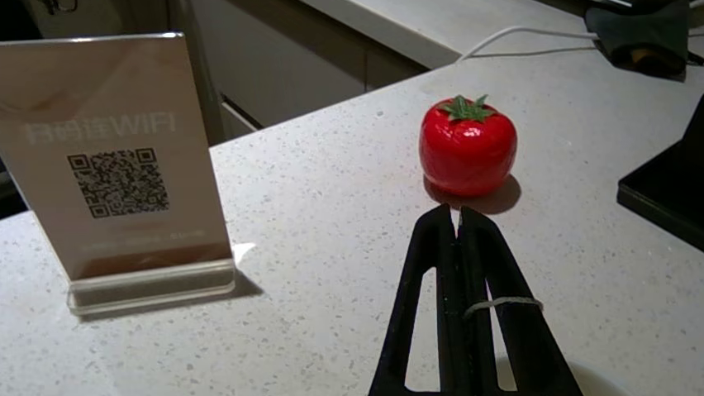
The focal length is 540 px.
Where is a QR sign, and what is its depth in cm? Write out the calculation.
Pixel: (120, 177)
Opposite edges: (79, 187), (161, 178)
Apparent size = √((161 - 79)² + (187 - 178)²) = 82 px
Actual size ≈ 4.3 cm
Depth = focal length × actual size / apparent size = 540 × 4.3 / 82 = 28.3 cm
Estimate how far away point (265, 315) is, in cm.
33.6
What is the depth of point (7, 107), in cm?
25.7
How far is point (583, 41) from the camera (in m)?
0.676
